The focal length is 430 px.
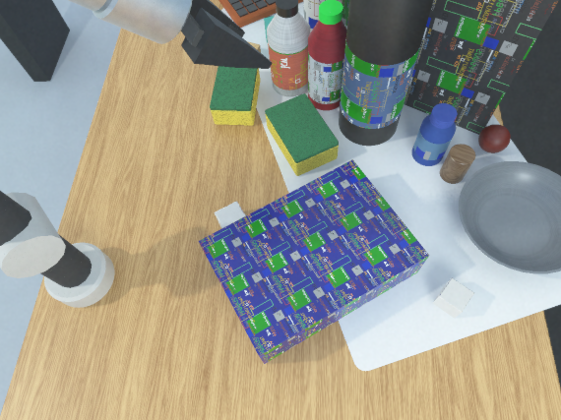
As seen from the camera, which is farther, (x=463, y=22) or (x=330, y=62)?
(x=330, y=62)

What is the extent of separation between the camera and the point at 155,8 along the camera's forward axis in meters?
0.358

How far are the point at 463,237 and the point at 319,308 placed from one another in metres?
0.228

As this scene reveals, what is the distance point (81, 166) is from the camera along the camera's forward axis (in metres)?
0.651

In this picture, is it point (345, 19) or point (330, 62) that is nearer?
point (330, 62)

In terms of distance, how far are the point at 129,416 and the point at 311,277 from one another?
26.3cm

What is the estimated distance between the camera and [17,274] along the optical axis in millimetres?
425

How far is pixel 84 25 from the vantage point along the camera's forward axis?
2.069 meters

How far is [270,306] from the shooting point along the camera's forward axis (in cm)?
46.9

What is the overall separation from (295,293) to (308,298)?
15 millimetres

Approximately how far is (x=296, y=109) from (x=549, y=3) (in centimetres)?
31.4

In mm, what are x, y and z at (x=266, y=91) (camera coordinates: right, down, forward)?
(-23, -191, 695)

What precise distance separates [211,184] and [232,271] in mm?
177

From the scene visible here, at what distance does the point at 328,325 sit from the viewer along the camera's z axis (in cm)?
50.9

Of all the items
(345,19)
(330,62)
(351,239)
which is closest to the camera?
(351,239)

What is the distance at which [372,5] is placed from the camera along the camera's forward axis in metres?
0.438

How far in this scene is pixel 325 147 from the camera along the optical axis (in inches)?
23.19

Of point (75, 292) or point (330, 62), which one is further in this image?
point (330, 62)

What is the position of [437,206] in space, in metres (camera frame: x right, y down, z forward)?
(0.212, -0.005, 0.581)

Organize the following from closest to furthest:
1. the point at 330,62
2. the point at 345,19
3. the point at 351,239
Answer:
the point at 351,239 < the point at 330,62 < the point at 345,19

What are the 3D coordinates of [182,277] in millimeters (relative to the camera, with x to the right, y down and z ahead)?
(-128, 89, 557)

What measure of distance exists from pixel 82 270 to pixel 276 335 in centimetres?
25.1

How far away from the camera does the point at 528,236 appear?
0.549 m
